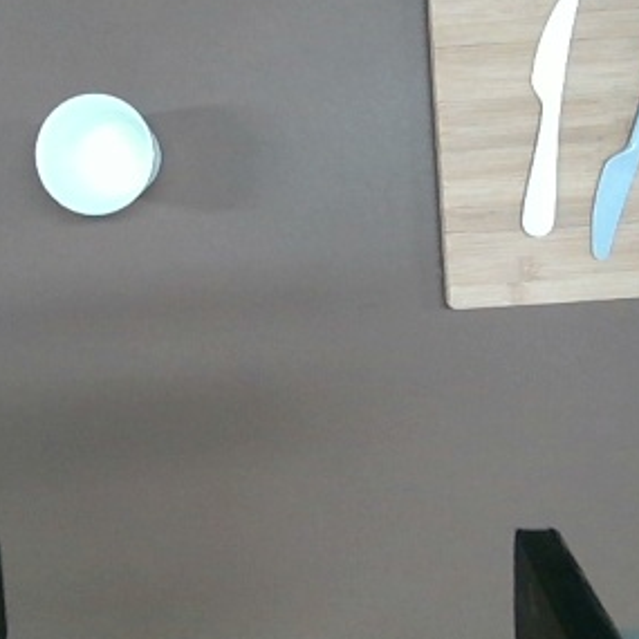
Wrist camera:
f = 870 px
Operator: Where should a highlight box go to cover the cup, left or right?
Robot: left
Operator: The cup never gets reached by a sideways scan starting at the image centre if the scan goes which way, right or left?
Robot: right
